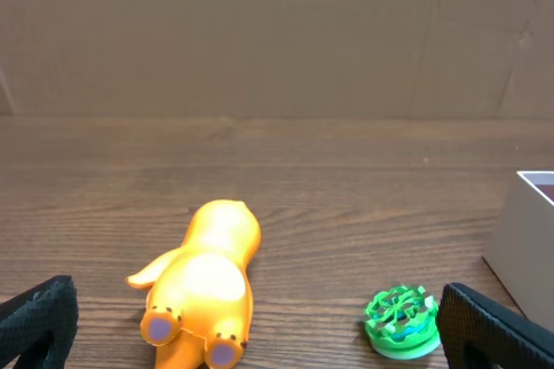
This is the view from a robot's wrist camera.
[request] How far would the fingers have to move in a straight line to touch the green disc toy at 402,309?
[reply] I estimate 0.191 m.
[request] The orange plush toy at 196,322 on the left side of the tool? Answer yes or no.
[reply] Yes.
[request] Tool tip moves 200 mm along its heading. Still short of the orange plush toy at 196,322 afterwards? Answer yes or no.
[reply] No.
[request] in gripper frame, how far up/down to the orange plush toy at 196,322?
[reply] Move 0.100 m down.
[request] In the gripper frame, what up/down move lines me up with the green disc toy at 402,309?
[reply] You'd move 0.124 m down.
